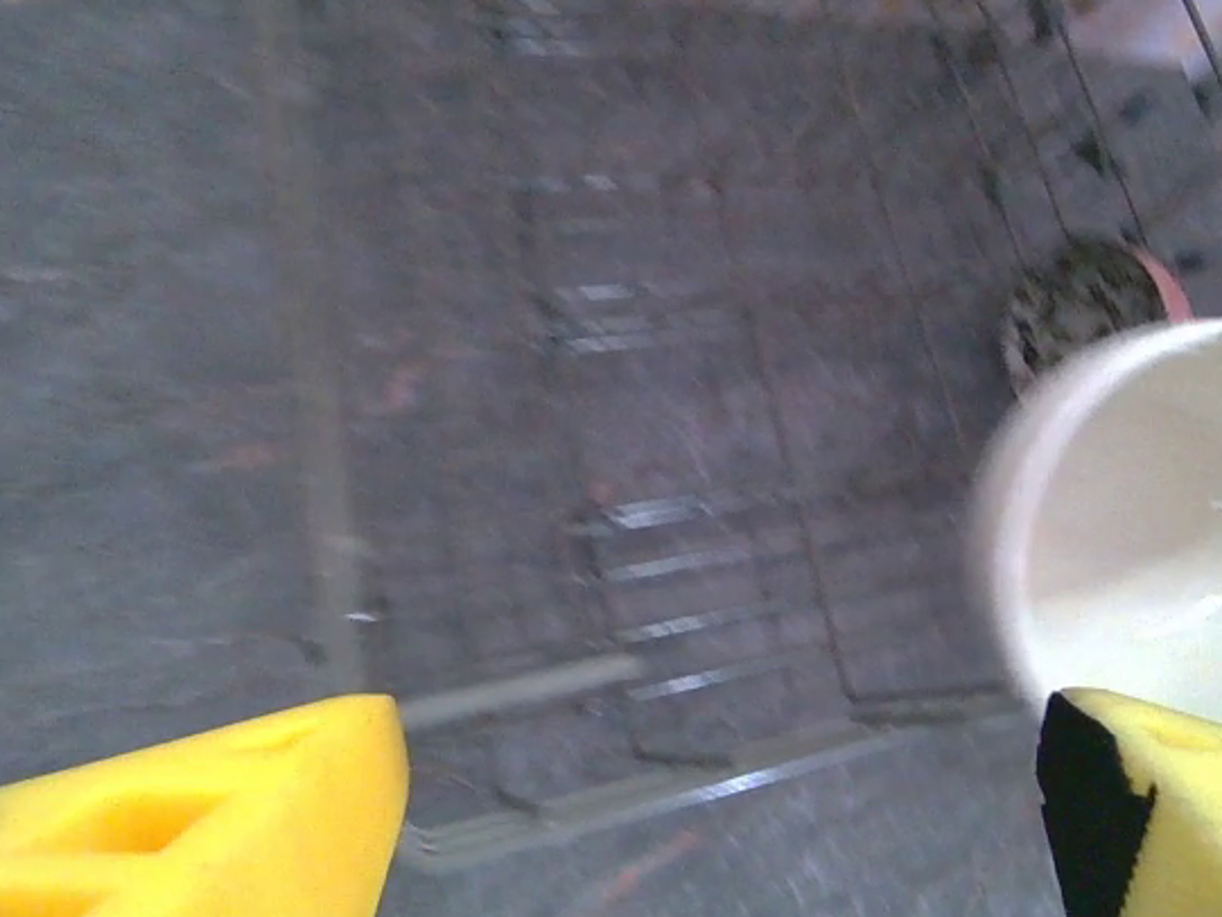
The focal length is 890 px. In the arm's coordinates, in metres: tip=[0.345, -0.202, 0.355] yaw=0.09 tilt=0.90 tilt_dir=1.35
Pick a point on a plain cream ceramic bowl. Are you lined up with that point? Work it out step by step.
Plain cream ceramic bowl: at (1166, 488)
Spot straight below the gripper: (441, 770)
Error right in the picture ~ 0.168 m
Error up in the picture ~ 0.071 m
Picture right, in the arm's axes = (cos(yaw), sin(yaw)) = (cos(0.09), sin(0.09)) = (0.996, 0.090)
Picture up, in the arm's axes = (-sin(yaw), cos(yaw)) = (-0.090, 0.996)
Move = error right * picture right + error up * picture up = 0.168 * (0.996, 0.090) + 0.071 * (-0.090, 0.996) = (0.161, 0.086) m
New position = tip + move = (0.345, -0.202) + (0.161, 0.086) = (0.506, -0.116) m
Length of the move = sqrt(0.161**2 + 0.086**2) = 0.183 m
Lined up (within 0.02 m)? 0.183 >= 0.02, so no
